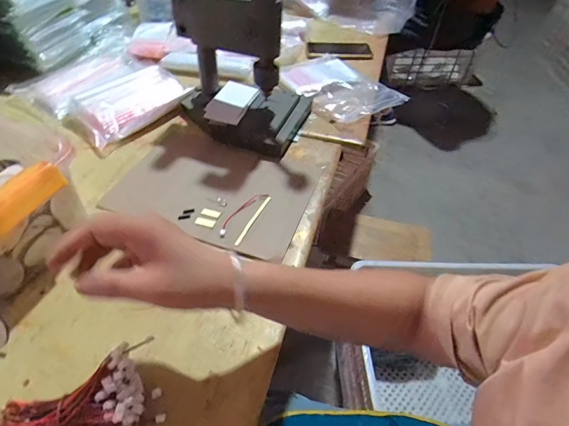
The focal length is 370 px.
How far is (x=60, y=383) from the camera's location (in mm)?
372

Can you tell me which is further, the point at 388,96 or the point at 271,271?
the point at 388,96

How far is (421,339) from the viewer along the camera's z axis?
14.14 inches

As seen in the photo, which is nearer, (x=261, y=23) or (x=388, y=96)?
(x=261, y=23)

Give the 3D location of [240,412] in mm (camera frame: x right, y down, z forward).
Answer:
(-43, 194, 362)

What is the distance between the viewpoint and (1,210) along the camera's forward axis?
0.356 meters

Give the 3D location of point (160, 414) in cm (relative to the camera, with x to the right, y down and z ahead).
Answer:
(-11.7, 19.0, 35.2)

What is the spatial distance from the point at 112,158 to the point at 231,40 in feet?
0.896

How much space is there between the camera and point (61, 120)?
26.88 inches

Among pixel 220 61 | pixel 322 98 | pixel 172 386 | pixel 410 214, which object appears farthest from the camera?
pixel 410 214

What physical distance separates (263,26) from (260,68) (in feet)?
0.228

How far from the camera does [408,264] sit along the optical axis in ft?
3.452

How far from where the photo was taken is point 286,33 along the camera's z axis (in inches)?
35.95

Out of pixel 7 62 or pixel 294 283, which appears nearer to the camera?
pixel 294 283

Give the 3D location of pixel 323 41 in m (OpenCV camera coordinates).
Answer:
(0.104, -0.461, 1.006)

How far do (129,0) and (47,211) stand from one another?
2.498 ft

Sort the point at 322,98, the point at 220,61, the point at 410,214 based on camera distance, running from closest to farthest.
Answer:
1. the point at 322,98
2. the point at 220,61
3. the point at 410,214

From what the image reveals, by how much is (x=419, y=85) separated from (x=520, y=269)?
76.26 inches

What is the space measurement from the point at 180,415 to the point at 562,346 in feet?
1.041

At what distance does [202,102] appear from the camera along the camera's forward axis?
68.2 centimetres

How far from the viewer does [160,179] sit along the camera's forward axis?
23.04 inches

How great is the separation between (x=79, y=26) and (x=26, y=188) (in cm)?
64.5

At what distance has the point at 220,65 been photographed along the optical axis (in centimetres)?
83.8
